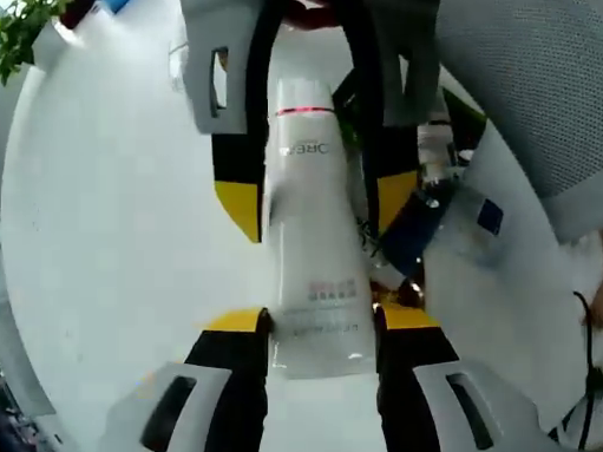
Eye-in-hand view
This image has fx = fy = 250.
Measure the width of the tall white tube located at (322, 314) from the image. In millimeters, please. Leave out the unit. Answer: 46
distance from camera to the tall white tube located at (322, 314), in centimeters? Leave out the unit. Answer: 11.1
